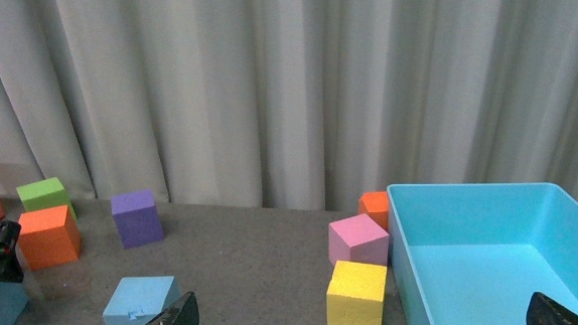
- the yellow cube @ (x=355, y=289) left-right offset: Right: 0.027 metres.
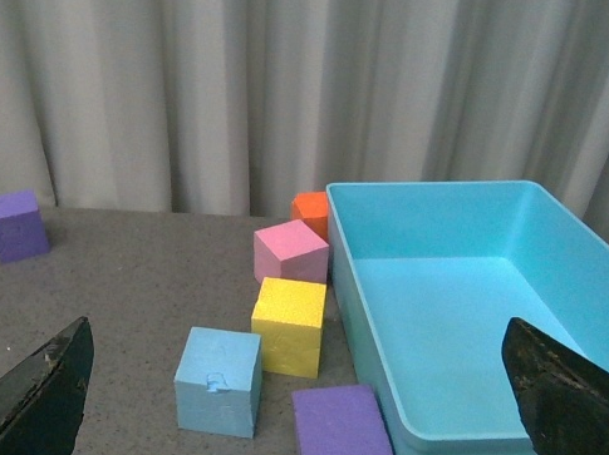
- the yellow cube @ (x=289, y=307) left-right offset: Right: 0.028 metres.
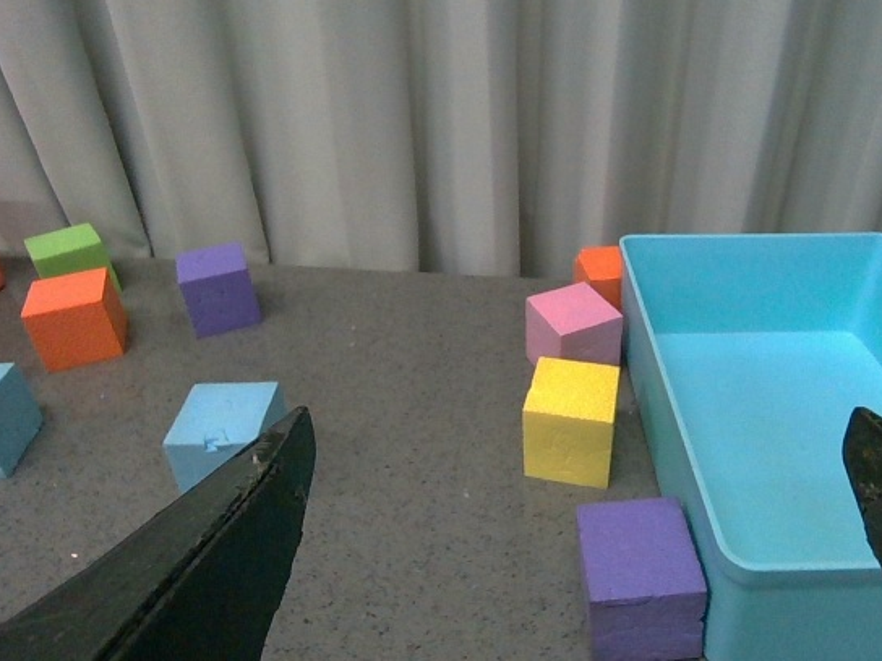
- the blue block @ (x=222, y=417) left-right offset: Left: 0.198 metres.
